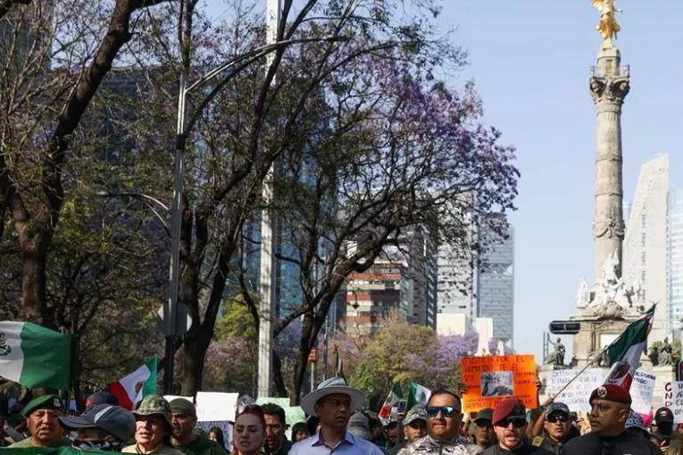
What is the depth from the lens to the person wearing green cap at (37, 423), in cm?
691.0
